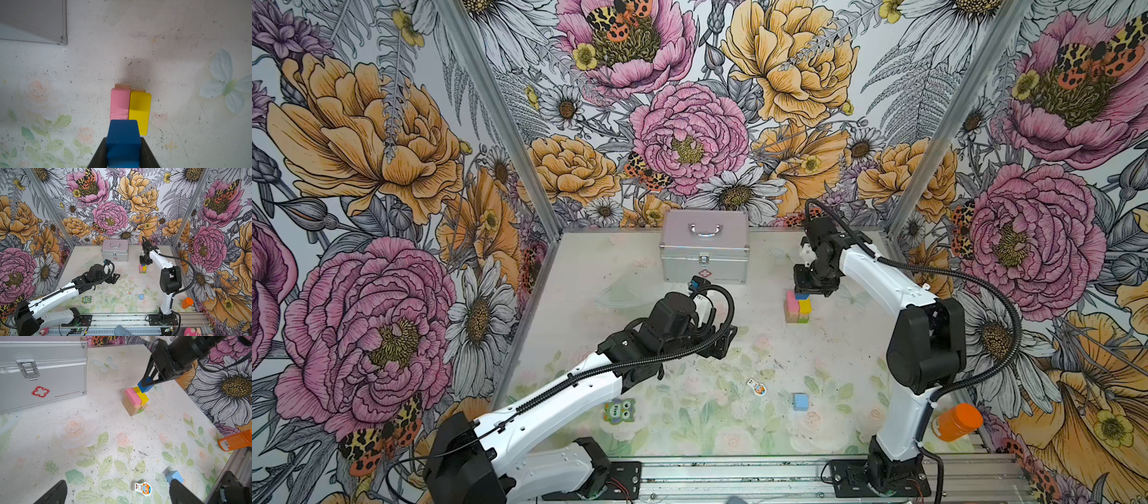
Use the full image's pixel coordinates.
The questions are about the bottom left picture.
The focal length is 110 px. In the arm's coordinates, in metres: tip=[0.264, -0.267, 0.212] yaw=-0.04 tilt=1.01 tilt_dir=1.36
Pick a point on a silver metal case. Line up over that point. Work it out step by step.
Silver metal case: at (27, 376)
Where the gripper would land: (96, 489)
Offset right in the picture: about -0.172 m
Offset up in the picture: about 0.194 m
Picture right, in the arm's axes = (cos(yaw), sin(yaw)) = (cos(-0.04), sin(-0.04)) = (0.999, -0.040)
Picture up, in the arm's axes = (-sin(yaw), cos(yaw)) = (0.040, 0.999)
Move = offset right * picture right + offset up * picture up = -0.172 * (0.999, -0.040) + 0.194 * (0.040, 0.999) = (-0.164, 0.201) m
Target = tip + move = (0.264, -0.267) + (-0.164, 0.201) = (0.100, -0.066) m
Distance to move = sqrt((-0.164)^2 + 0.201^2) = 0.259 m
Lined up before moving (within 0.02 m)? 0.259 >= 0.02, so no
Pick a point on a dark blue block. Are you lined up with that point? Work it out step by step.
Dark blue block: at (143, 390)
Where the gripper would land: (96, 489)
Offset right in the picture: about 0.107 m
Offset up in the picture: about 0.242 m
Picture right, in the arm's axes = (cos(yaw), sin(yaw)) = (cos(-0.04), sin(-0.04)) = (0.999, -0.040)
Picture up, in the arm's axes = (-sin(yaw), cos(yaw)) = (0.040, 0.999)
Move = offset right * picture right + offset up * picture up = 0.107 * (0.999, -0.040) + 0.242 * (0.040, 0.999) = (0.117, 0.237) m
Target = tip + move = (0.264, -0.267) + (0.117, 0.237) = (0.381, -0.030) m
Distance to move = sqrt(0.117^2 + 0.237^2) = 0.264 m
Lined up (within 0.02 m)? 0.264 >= 0.02, so no
